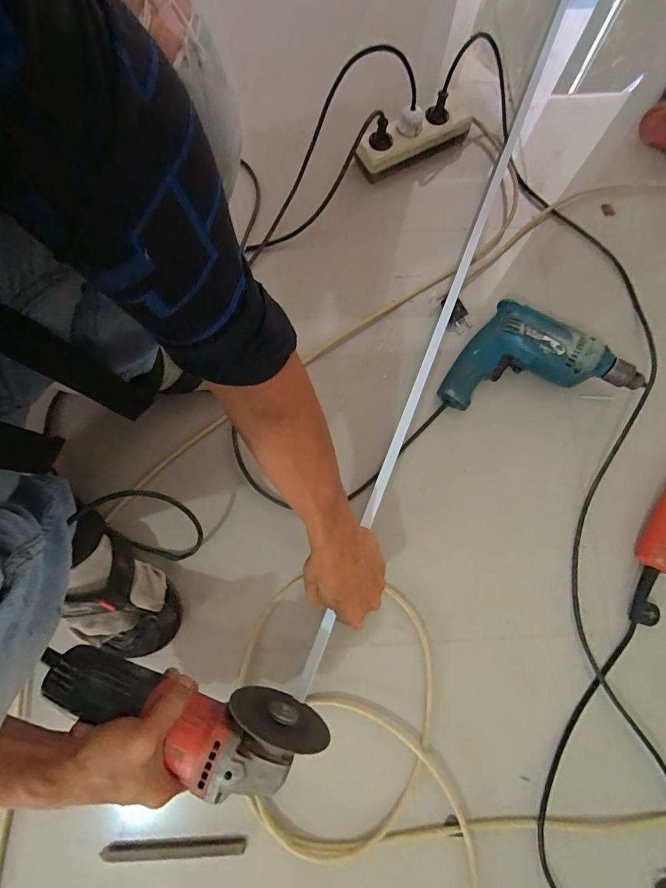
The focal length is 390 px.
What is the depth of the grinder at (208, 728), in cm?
38.0
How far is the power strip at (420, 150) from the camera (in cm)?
61.0
